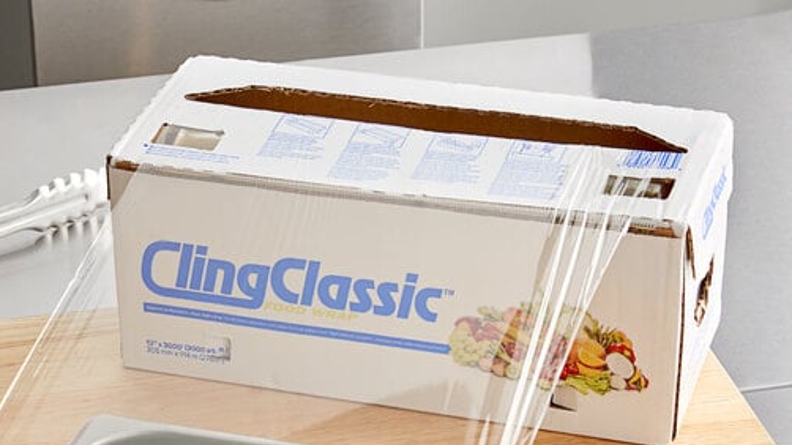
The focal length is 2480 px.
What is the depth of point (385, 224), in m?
1.406
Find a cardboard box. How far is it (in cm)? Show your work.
Position in the image: (410, 242)
Endpoints: (112, 209), (718, 270)
Size in pixels = sqrt((718 - 112)^2 + (270 - 209)^2) = 609 px
Real size ≈ 35.2 cm
Depth = focal length * real size / size in pixels = 2480 * 35.2 / 609 = 143.3 cm
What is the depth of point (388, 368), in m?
1.438
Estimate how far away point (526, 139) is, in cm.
147.2
